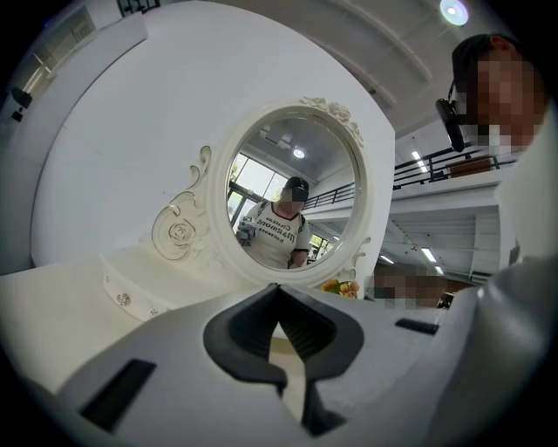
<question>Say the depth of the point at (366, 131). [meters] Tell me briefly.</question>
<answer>The range from the camera to the point at (366, 131) is 0.477 meters.</answer>
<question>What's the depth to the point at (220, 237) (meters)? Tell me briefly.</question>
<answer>The camera is separated from the point at (220, 237) by 0.290 meters.</answer>
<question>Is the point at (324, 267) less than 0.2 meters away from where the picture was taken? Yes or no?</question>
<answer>No.</answer>
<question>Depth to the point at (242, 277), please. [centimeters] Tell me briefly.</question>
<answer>Measured from the camera, the point at (242, 277) is 30.2 centimeters away.</answer>
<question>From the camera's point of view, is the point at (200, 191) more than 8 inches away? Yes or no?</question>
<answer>Yes.</answer>
